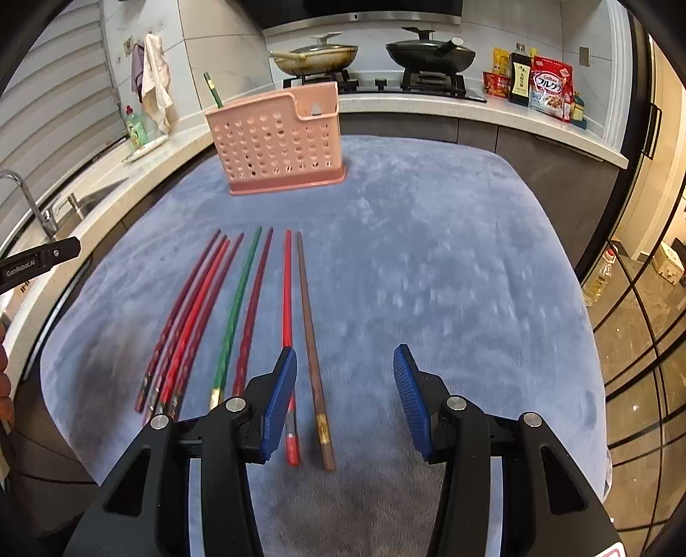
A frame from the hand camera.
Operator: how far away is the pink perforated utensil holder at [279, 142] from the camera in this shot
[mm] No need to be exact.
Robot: Depth: 313 mm.
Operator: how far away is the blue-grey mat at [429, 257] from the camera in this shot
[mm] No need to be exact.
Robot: Depth: 253 mm.
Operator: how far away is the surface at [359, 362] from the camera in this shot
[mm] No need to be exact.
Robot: Depth: 191 mm.
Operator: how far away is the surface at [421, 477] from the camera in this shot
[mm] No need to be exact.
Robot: Depth: 132 mm.
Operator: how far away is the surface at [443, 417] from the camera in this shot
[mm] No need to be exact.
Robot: Depth: 74 mm.
